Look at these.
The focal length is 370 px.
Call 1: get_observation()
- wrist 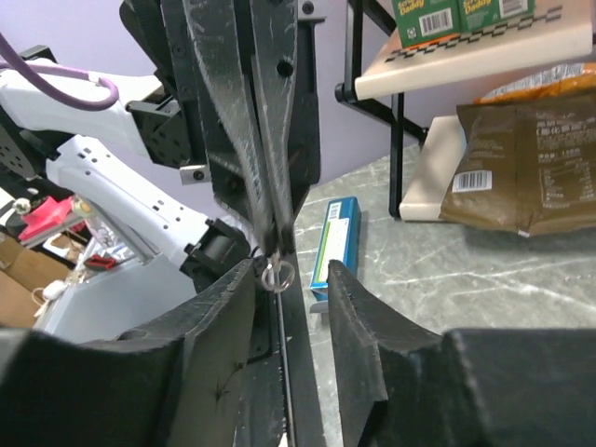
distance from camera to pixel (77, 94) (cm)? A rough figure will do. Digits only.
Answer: 33
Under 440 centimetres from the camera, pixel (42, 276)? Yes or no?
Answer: yes
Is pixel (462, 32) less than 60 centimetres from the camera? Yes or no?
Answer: yes
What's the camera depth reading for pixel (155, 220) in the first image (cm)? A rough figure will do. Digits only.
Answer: 45
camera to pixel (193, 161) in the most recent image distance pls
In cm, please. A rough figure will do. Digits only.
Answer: 20
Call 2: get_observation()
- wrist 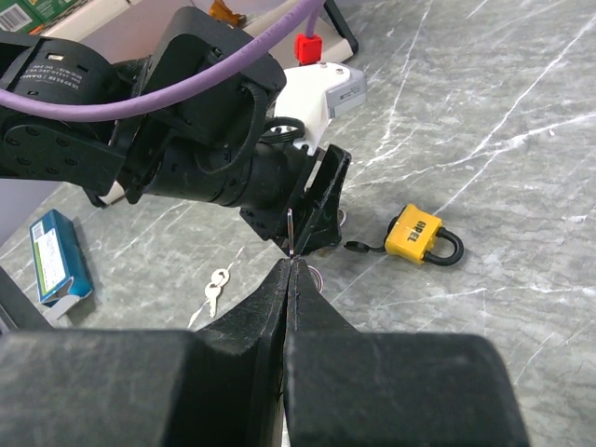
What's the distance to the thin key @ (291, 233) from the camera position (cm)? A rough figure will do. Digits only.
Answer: 30
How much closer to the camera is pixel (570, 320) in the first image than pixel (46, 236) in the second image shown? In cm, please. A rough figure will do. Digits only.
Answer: 19
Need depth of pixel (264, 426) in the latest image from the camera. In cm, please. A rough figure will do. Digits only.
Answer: 7
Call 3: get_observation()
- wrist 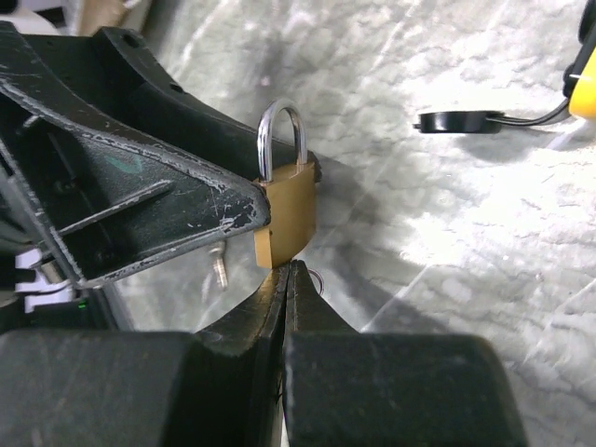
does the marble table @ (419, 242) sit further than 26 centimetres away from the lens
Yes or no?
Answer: no
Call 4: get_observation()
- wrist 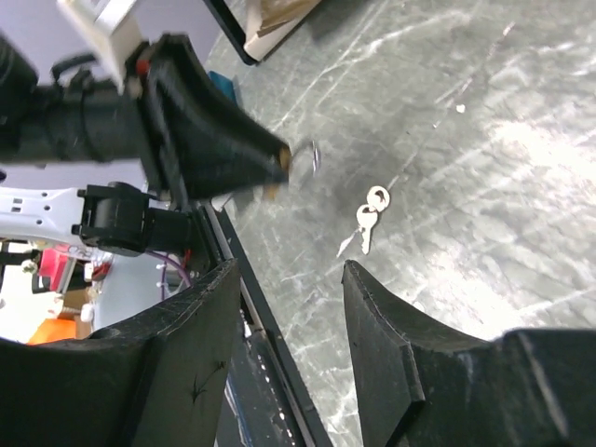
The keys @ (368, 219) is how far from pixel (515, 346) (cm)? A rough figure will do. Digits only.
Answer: 27
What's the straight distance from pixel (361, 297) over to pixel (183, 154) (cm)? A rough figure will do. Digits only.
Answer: 20
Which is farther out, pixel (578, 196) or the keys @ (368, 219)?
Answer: keys @ (368, 219)
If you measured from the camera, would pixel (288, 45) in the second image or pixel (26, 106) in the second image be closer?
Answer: pixel (26, 106) in the second image
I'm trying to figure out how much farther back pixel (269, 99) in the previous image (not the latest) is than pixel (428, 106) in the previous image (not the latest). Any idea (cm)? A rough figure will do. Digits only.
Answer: 7
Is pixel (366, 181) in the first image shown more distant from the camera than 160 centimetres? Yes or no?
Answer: no
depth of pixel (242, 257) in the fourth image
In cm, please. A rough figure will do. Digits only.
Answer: 45
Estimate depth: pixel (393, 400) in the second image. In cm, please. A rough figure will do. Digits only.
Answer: 3
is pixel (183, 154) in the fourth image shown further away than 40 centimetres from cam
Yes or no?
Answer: no
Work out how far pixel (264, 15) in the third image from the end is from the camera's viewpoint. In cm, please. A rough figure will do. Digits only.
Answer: 71
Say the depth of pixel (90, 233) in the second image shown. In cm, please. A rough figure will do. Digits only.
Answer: 58
